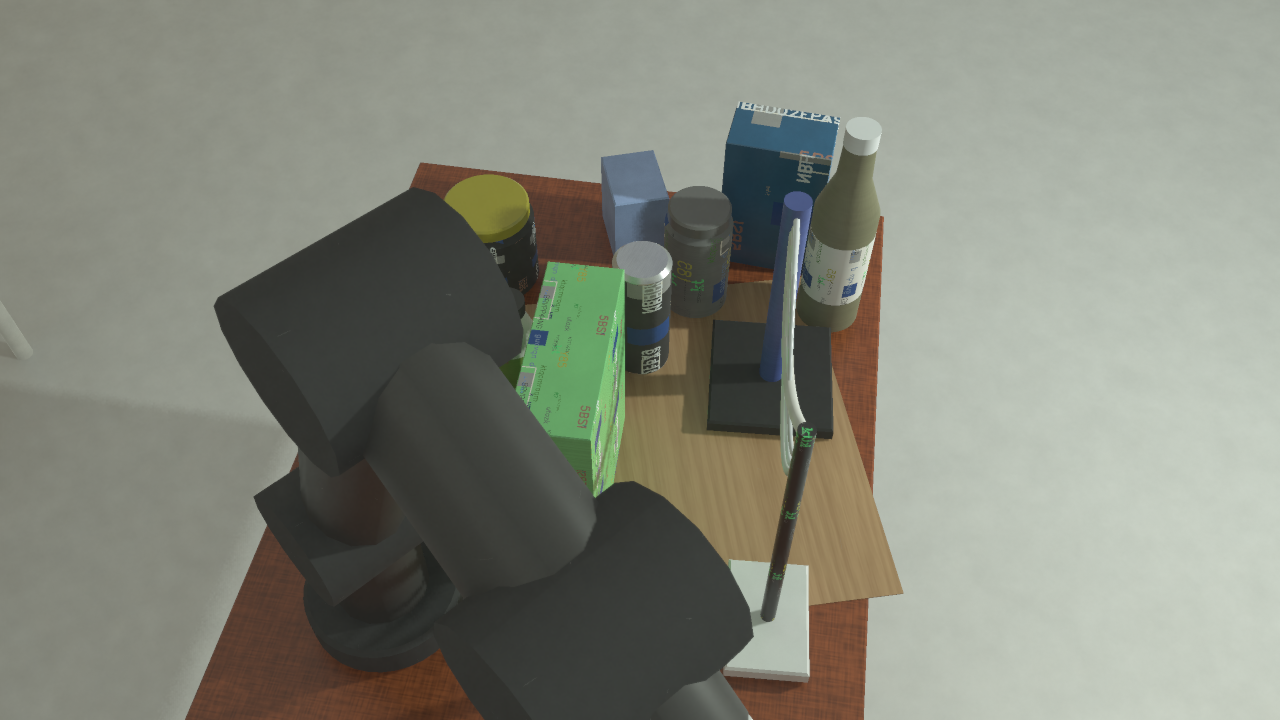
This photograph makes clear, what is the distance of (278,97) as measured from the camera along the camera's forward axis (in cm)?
239.7

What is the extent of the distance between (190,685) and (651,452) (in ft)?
3.064

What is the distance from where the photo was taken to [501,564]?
0.474 metres

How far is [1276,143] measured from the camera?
7.632ft

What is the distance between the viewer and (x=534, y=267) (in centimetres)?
112.8

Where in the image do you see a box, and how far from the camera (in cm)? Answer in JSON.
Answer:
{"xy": [771, 171], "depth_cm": 106.6}

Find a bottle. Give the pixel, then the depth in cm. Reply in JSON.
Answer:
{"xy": [842, 233], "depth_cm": 100.8}

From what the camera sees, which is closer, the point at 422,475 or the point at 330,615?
the point at 422,475

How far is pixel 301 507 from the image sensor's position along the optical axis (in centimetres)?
76.1

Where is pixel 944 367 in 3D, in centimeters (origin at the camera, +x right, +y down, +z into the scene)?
(52.5, 1.3, 195.5)

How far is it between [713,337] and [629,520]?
615 millimetres

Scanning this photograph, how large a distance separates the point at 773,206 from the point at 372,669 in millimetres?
560

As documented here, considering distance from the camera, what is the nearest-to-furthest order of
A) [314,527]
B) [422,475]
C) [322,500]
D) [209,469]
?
[422,475]
[322,500]
[314,527]
[209,469]

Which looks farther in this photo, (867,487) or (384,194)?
(384,194)

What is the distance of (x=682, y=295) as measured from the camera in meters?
1.094

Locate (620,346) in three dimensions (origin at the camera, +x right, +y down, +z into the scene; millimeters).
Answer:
(-16, -11, 931)

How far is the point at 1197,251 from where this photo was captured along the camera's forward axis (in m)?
2.132

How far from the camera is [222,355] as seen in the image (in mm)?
1960

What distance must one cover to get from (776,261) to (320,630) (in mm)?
468
